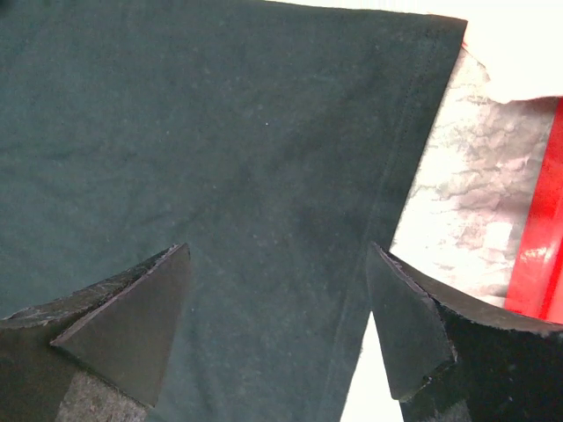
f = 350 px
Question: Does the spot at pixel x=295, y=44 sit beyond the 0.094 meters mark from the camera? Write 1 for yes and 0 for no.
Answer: 1

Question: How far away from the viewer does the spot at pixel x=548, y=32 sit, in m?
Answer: 0.180 meters

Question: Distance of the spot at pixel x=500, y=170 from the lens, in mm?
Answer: 206 millimeters

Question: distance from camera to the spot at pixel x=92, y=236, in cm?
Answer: 28.8 centimeters

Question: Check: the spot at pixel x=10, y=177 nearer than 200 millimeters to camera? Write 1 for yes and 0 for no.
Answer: 0

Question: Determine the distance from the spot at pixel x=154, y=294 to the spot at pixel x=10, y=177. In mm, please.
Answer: 267 millimeters

